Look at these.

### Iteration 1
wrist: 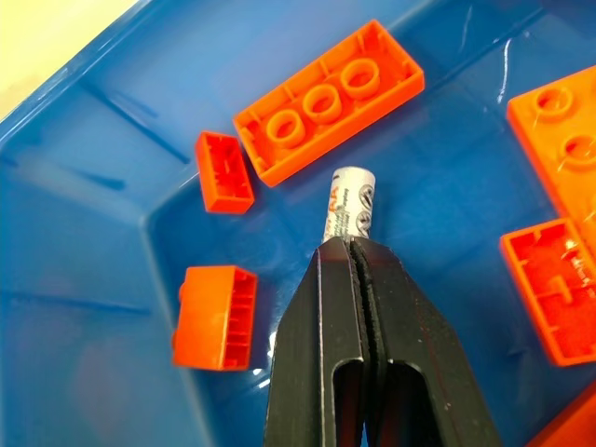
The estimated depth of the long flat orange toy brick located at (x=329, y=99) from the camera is 5.2 inches.
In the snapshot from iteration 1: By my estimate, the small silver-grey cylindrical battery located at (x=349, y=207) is 4.4 inches from the camera.
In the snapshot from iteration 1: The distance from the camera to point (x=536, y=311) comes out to 3.5 inches.

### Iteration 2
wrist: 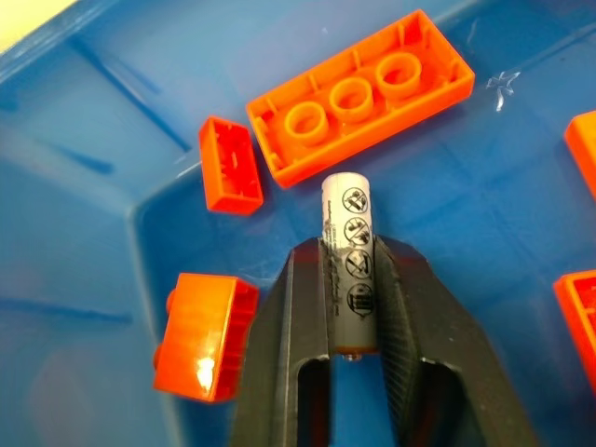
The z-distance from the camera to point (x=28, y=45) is 3.6 inches.
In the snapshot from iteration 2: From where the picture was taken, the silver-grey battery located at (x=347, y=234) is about 3.8 inches away.
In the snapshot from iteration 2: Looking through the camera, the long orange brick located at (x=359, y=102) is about 4.6 inches away.
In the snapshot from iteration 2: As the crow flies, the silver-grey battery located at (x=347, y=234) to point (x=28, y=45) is 3.7 inches.
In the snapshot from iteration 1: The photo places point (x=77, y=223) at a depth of 5.2 inches.
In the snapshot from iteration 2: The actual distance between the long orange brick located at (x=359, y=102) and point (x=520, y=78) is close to 2.0 inches.
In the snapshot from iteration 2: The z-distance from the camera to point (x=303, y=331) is 2.5 inches.
